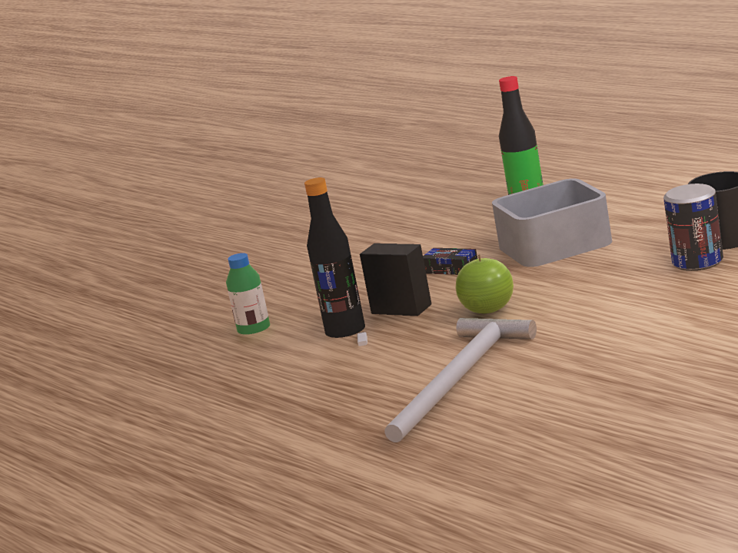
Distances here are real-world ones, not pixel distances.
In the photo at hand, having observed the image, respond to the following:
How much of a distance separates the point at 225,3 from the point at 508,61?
5.276ft

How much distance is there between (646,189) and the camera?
278.7 centimetres

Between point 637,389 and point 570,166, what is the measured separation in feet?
3.16

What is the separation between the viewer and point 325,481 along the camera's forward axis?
2004 mm

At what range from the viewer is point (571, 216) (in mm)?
2538

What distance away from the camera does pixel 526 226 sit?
252.5 centimetres

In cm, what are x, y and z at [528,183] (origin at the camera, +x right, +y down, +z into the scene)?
(26.2, -15.2, 274.2)

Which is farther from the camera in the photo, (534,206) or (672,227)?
(534,206)

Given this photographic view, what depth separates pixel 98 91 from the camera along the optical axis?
430.0 centimetres

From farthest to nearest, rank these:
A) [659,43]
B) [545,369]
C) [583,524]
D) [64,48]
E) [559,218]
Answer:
[64,48]
[659,43]
[559,218]
[545,369]
[583,524]

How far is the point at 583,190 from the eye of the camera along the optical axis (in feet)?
8.62

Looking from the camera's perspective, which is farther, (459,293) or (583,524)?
(459,293)

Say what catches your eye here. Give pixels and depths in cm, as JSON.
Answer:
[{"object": "can", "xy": [693, 226], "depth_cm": 238.3}]

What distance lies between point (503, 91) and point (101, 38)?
2.54 meters

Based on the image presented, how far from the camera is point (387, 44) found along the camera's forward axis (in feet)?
13.77

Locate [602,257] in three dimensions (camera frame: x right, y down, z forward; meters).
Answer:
(0.353, -0.029, 2.529)

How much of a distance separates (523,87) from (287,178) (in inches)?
24.19

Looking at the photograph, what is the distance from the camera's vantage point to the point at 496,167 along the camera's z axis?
3.06m
